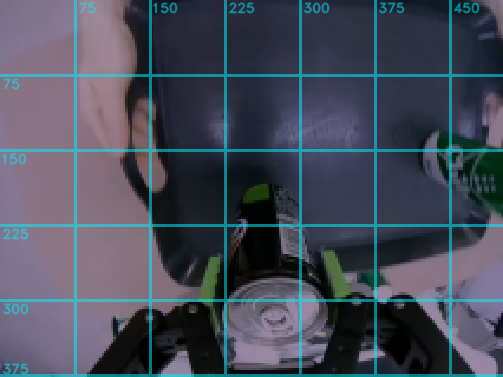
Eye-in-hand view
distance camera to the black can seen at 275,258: 13cm
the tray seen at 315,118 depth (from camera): 26cm
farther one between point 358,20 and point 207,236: Point 207,236
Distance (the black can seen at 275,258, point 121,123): 17cm
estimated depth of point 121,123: 21cm
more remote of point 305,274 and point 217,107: Point 217,107
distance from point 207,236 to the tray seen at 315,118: 16cm
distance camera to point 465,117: 25cm
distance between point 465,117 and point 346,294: 28cm
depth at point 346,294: 11cm
